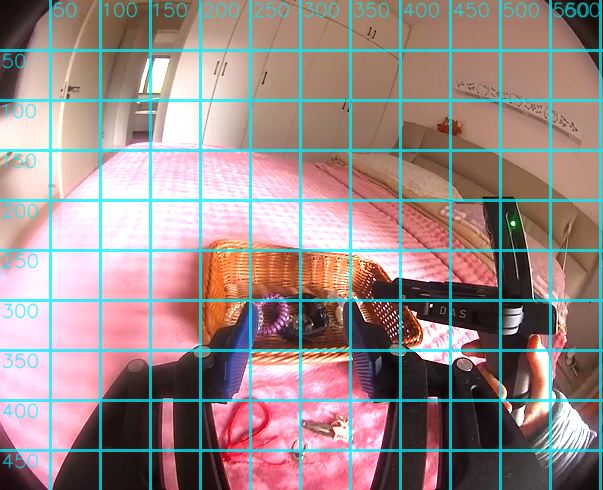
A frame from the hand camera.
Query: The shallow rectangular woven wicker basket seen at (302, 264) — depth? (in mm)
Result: approx. 367 mm
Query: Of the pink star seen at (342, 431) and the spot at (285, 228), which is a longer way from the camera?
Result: the spot at (285, 228)
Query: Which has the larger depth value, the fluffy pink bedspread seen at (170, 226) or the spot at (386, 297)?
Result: the fluffy pink bedspread seen at (170, 226)
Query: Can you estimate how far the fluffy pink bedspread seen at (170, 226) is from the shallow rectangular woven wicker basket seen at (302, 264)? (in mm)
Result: approx. 269 mm
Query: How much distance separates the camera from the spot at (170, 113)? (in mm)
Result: approx. 1394 mm
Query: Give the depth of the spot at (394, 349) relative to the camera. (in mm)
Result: approx. 80 mm
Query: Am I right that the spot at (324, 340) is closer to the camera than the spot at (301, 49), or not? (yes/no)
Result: yes
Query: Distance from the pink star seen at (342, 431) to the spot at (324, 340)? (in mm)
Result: approx. 119 mm
